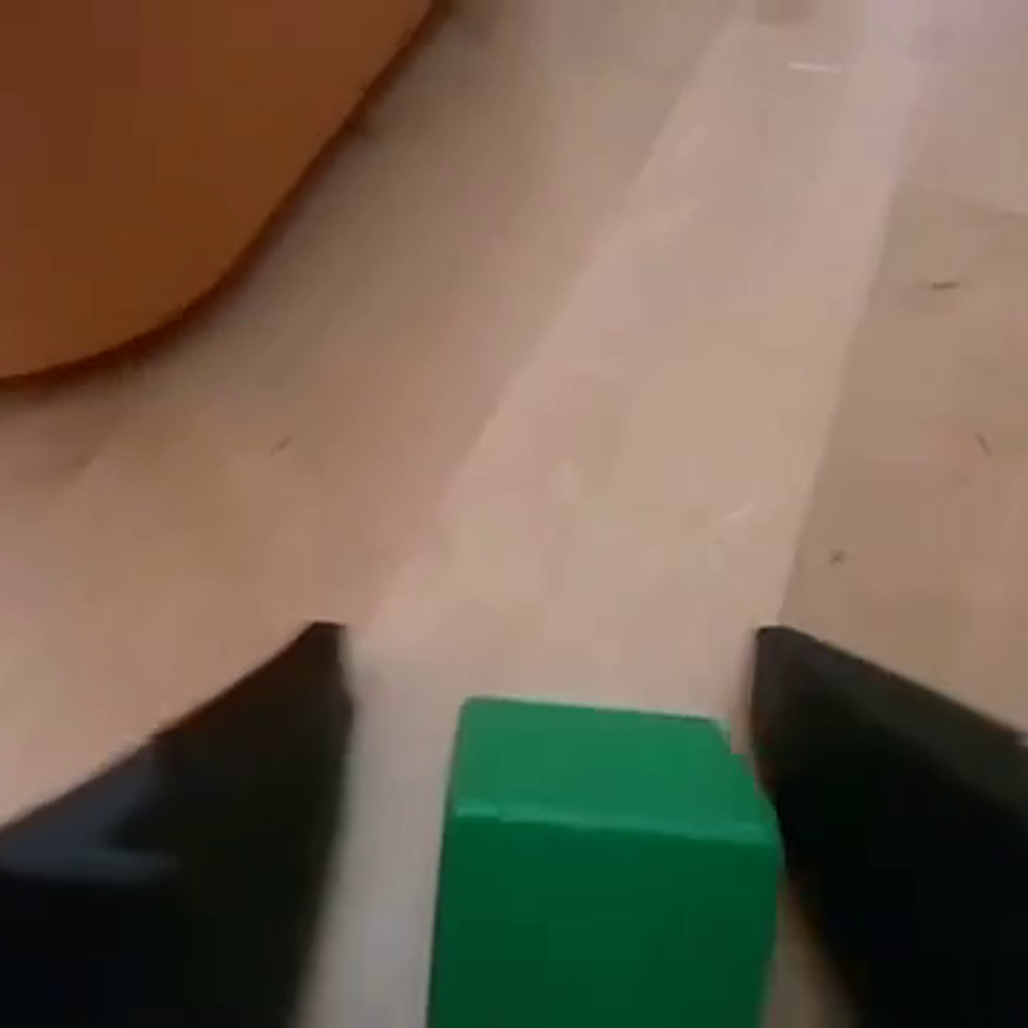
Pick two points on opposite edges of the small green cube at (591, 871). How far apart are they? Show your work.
True size ≈ 2.4 cm
Endpoints: (442, 860), (778, 887)
Size in pixels = sqrt((778 - 442)^2 + (887 - 860)^2) = 337 px
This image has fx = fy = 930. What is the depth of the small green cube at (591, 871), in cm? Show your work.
Depth = focal length * true size / size in pixels = 930 * 2.4 / 337 = 6.6 cm
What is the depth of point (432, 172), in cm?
13.1
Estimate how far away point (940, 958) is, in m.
0.067
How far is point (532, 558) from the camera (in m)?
0.096
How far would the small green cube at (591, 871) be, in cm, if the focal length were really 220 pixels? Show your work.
Depth = focal length * true size / size in pixels = 220 * 2.4 / 337 = 1.6 cm
